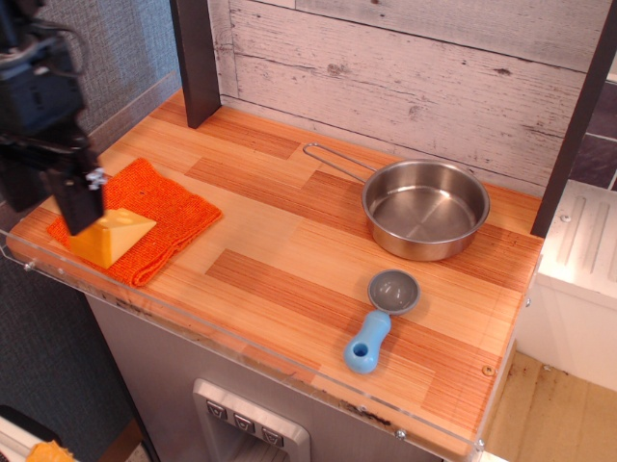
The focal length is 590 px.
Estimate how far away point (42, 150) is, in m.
0.346
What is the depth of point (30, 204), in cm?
38.5
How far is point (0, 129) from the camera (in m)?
0.330
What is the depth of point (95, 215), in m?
0.360
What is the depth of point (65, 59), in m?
0.331
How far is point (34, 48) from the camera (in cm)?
31.3
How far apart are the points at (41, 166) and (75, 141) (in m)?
0.043
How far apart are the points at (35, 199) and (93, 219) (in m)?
0.058
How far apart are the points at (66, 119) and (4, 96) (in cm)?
3.5
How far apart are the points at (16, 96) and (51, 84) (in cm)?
2.2
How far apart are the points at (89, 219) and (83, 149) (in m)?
0.055
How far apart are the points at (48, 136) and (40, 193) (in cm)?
8.3
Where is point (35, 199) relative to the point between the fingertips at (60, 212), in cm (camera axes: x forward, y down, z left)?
1.3, -0.9, 2.2
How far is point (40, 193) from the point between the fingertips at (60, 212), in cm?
2.8
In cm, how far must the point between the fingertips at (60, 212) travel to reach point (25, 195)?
2.8
